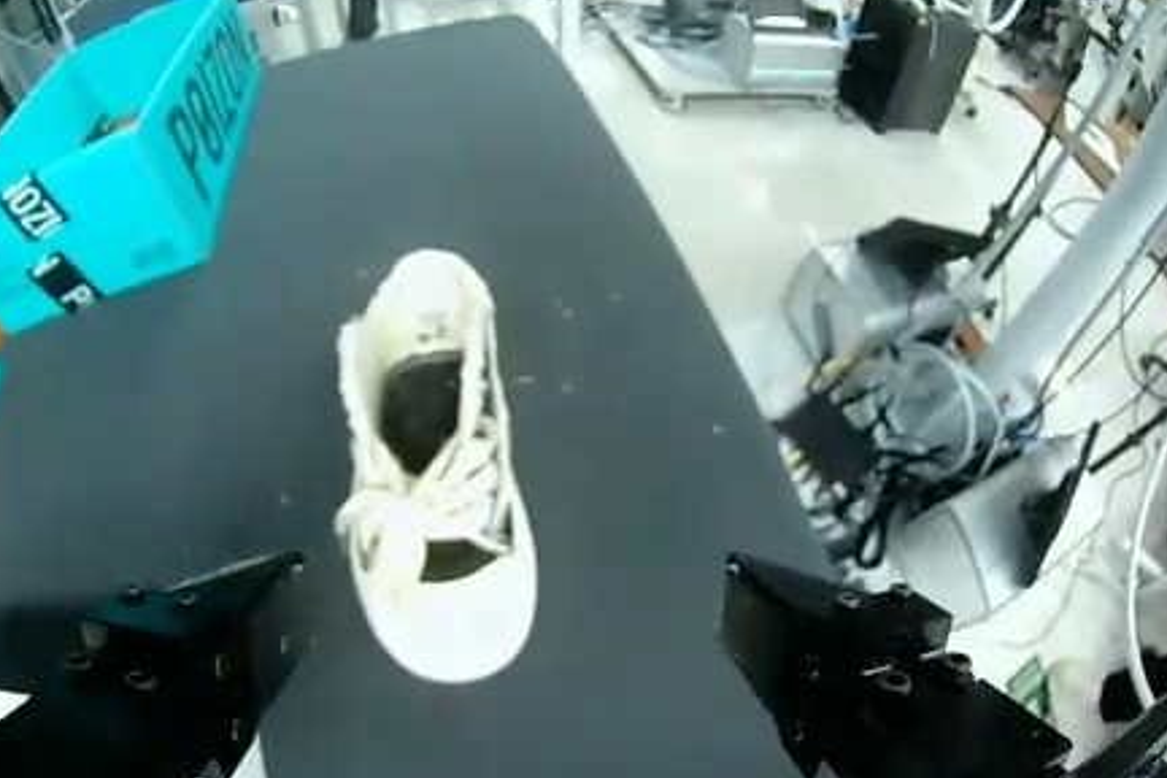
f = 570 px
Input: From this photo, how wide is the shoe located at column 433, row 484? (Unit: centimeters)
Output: Around 7.9 centimeters across.
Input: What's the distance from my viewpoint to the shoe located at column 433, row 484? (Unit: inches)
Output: Around 10.1 inches.
